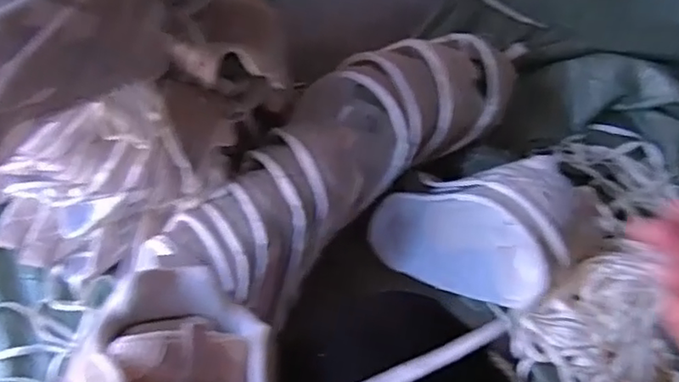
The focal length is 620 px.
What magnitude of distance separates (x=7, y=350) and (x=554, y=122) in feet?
2.569

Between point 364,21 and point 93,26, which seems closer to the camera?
point 93,26

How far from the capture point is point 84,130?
1.966 feet

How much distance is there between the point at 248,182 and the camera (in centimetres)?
69.6

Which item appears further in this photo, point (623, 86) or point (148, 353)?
point (623, 86)

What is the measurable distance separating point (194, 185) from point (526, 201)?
35.3cm

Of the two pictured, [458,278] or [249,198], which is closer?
[249,198]

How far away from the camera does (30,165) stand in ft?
2.035

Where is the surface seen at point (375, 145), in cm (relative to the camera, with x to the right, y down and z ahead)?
(4.6, -5.8, 79.4)

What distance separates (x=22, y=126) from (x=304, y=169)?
0.929ft

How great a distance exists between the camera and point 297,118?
0.772 meters

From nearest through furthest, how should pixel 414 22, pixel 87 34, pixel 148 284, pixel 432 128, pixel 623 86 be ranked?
pixel 148 284 < pixel 87 34 < pixel 432 128 < pixel 623 86 < pixel 414 22

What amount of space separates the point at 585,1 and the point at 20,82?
84.1 cm

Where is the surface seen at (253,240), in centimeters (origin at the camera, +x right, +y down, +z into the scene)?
(-9.0, 5.2, 64.4)

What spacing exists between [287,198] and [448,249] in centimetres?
23.7

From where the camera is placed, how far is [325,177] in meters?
0.673

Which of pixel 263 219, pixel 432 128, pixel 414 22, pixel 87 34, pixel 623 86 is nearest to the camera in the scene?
pixel 87 34

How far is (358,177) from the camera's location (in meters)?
0.711

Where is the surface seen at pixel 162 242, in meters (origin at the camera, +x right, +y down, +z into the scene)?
(-0.192, 0.056, 0.670)

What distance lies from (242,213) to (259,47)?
0.620 feet

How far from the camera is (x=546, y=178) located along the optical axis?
68.0 centimetres

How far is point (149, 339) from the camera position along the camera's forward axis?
320 mm

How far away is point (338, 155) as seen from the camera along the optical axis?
694 mm
